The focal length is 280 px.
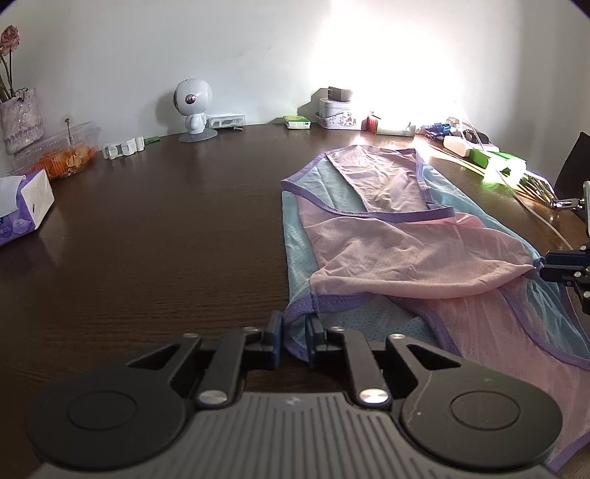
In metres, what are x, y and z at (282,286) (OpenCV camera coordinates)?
(-0.010, 0.029, 0.208)

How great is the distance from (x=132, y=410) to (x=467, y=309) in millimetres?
202

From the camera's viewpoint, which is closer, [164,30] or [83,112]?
[164,30]

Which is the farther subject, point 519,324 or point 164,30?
point 164,30

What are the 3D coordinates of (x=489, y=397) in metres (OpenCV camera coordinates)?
(0.049, 0.037, 0.049)

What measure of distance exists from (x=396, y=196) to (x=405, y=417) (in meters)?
0.30

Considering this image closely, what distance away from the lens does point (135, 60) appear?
1.455ft

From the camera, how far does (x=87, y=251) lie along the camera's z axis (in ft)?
0.77

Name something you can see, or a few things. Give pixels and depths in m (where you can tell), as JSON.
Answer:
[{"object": "clear food container", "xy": [59, 151]}, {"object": "tin", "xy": [339, 114], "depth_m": 0.544}, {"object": "green box", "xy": [297, 122], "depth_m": 0.547}, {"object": "dark wooden table", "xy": [166, 228], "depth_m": 0.266}, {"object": "flower vase", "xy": [20, 122]}, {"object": "tissue box", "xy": [22, 206]}]

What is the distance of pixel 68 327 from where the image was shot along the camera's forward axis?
0.16 metres

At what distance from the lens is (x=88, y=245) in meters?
0.24

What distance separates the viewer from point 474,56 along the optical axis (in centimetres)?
51.7

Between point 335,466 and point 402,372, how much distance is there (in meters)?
0.04

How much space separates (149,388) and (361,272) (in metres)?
0.16

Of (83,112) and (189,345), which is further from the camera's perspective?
(83,112)

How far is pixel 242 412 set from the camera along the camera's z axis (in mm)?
52

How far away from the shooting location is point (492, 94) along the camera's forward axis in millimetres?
592

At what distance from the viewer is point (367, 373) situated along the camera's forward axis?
2.64 inches
